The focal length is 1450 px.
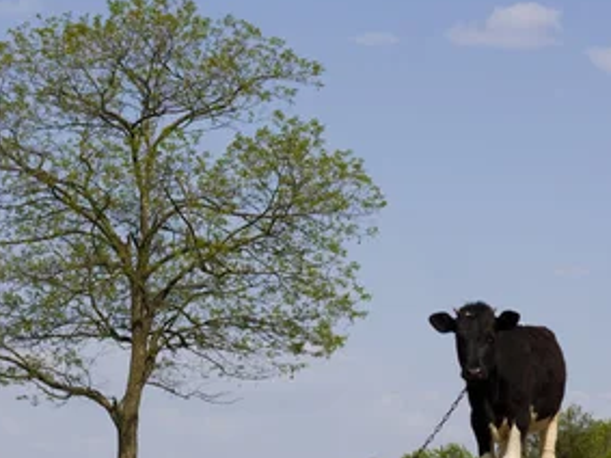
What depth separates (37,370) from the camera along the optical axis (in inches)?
1109

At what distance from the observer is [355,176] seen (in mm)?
28171

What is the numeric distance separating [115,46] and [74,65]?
88 cm

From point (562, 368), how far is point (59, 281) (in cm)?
1079

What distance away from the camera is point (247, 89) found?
28872mm

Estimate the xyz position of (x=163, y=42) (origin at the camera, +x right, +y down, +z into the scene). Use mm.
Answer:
(-2743, -3588, 28058)

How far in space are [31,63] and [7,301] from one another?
4617mm

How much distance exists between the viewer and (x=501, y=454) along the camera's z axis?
1962 cm

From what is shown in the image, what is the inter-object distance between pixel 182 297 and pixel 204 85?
13.7ft

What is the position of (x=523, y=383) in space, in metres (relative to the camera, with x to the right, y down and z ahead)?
(2.83, 2.01, 18.88)

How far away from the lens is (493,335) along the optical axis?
739 inches

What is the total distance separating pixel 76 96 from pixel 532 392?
12.6m

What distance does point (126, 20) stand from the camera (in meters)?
27.8

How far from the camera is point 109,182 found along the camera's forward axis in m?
27.6

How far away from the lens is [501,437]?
19.3m

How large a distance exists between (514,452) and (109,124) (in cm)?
1275

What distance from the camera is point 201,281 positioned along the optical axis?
28020 millimetres

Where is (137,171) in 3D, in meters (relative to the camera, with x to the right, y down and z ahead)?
(-3.22, -1.09, 27.79)
